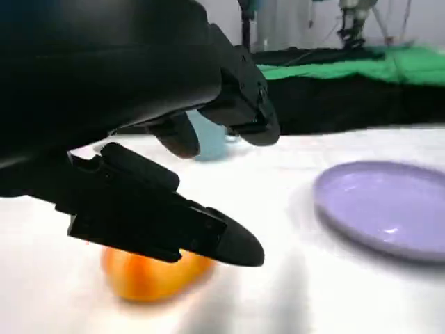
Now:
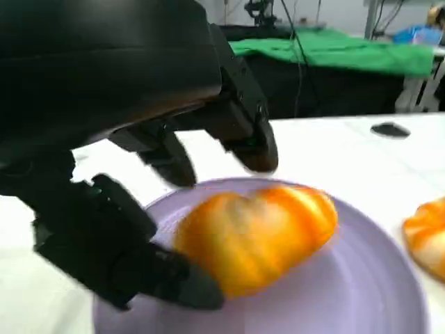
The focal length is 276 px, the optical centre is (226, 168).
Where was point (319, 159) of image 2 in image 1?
[427, 160]
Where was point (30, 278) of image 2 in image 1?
[263, 210]
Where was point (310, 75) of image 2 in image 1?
[405, 94]
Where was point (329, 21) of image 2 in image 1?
[417, 37]
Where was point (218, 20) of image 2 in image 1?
[302, 42]
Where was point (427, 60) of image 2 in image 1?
out of view
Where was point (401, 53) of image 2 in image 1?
out of view
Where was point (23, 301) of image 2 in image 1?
[267, 218]
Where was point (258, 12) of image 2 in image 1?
[348, 37]
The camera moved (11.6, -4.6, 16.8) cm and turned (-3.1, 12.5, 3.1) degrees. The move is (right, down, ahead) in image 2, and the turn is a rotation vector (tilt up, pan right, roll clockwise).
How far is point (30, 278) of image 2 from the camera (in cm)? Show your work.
Match in image 1: (263, 210)
Lens distortion: small
With the camera's turn undone = (263, 210) rotated by (3.1, -12.5, -3.1) degrees = (204, 194)
Shift in x = 204 − 30 = 174 px
Pixels from centre = 204 − 226 = -22 px
Depth = (focal length × move right − pixels from centre × move ahead) / shift = (276 × 11.6 − (-22) × 16.8) / 174 = (3201.6 − (-369.6)) / 174 = 3571.2 / 174 = 20.5 cm
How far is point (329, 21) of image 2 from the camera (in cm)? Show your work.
Match in image 1: (417, 37)
Lens distortion: small
With the camera's turn undone = (417, 37) rotated by (3.1, -12.5, -3.1) degrees = (335, 26)
Shift in x = 335 − 329 = 6 px, too small to triangulate
Depth by eye ≈ 190.8 cm
